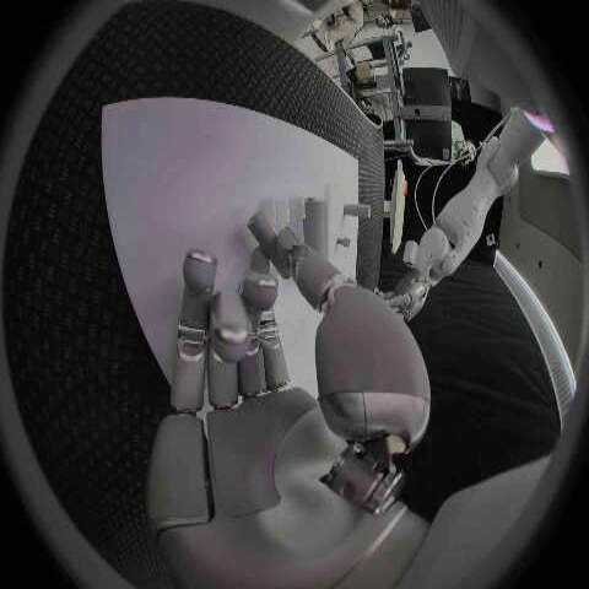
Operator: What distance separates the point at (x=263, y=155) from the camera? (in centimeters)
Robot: The camera is separated from the point at (x=263, y=155) by 12.3 cm.
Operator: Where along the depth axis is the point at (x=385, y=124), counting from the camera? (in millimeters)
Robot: Measured from the camera, the point at (x=385, y=124) is 1209 mm away.
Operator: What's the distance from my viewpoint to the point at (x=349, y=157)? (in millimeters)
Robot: In camera coordinates, the point at (x=349, y=157) has a depth of 254 mm.
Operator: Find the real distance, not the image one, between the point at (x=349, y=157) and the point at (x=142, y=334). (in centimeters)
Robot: The Euclidean distance from the point at (x=349, y=157) to the point at (x=142, y=334) measures 34.8 cm.
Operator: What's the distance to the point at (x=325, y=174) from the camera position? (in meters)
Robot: The depth of the point at (x=325, y=174) is 0.200 m.
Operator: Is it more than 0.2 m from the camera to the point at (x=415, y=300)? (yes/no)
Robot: Yes
